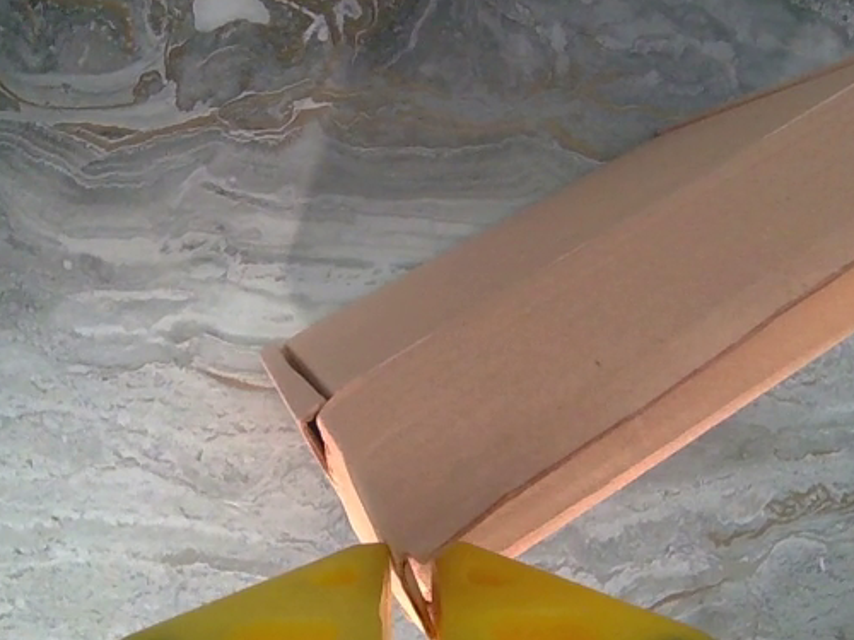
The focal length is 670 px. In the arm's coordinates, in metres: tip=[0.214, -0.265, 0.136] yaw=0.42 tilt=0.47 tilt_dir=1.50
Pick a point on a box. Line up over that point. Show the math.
Box: pixel (726, 290)
Spot straight below the gripper: (318, 426)
Error right in the picture ≈ 0.055 m
Error up in the picture ≈ 0.040 m
Picture right, in the arm's axes = (cos(yaw), sin(yaw)) = (cos(0.42), sin(0.42)) = (0.913, 0.408)
Picture up, in the arm's axes = (-sin(yaw), cos(yaw)) = (-0.408, 0.913)
Move = error right × picture right + error up × picture up = 0.055 × (0.913, 0.408) + 0.040 × (-0.408, 0.913) = (0.034, 0.059) m
Goal = tip + move = (0.214, -0.265) + (0.034, 0.059) = (0.248, -0.206) m
Length of the move = √(0.034² + 0.059²) = 0.068 m
Lined up before moving (within 0.02 m)? 0.068 ≥ 0.02, so no
